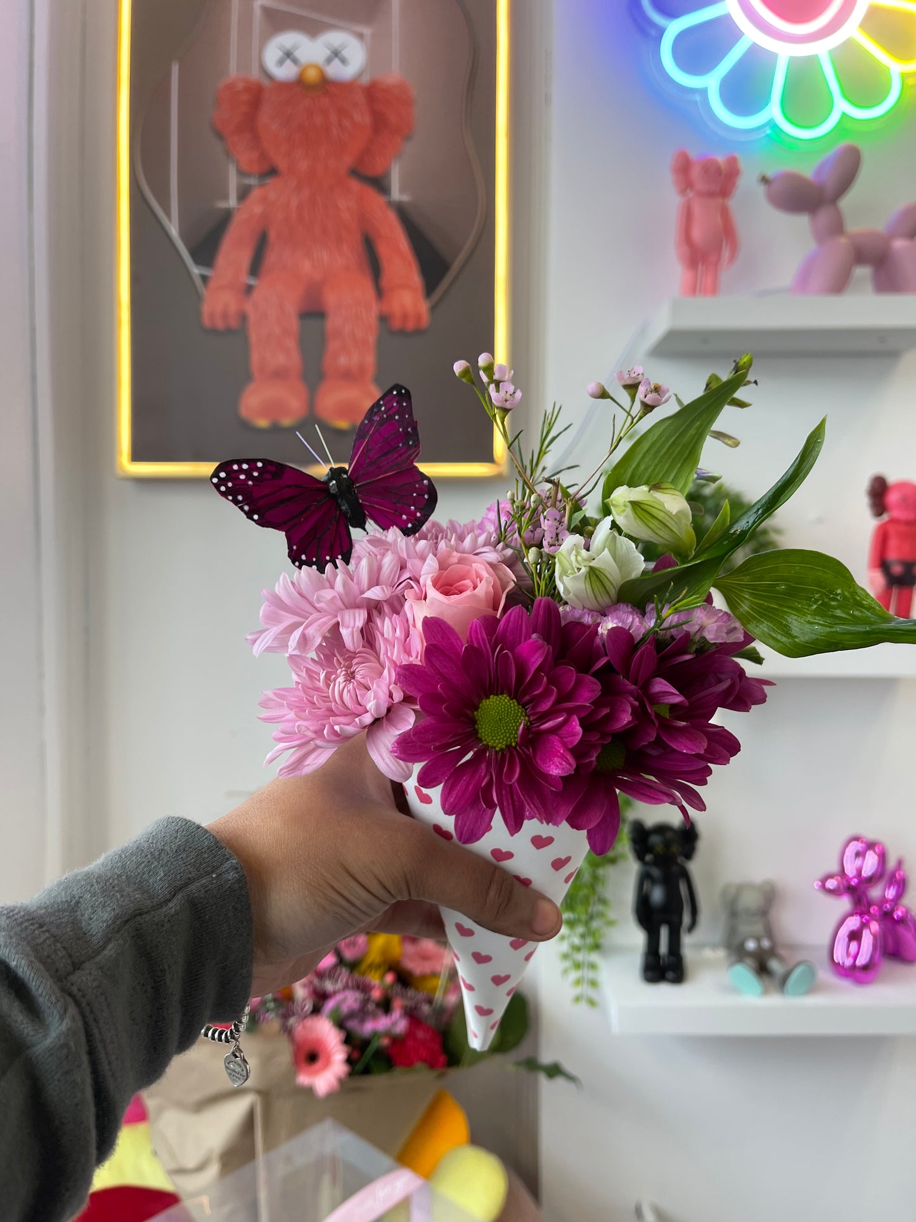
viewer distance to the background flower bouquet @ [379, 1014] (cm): 98.8
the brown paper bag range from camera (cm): 93.4
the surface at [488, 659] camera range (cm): 50.9
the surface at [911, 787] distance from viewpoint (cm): 108.6
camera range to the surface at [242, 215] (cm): 105.0
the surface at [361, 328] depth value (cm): 105.4
